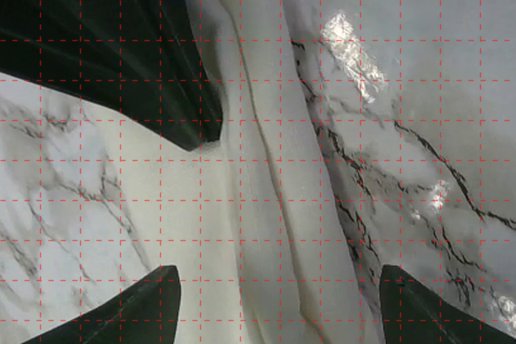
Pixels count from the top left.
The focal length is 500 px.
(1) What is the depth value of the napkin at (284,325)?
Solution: 0.162 m.
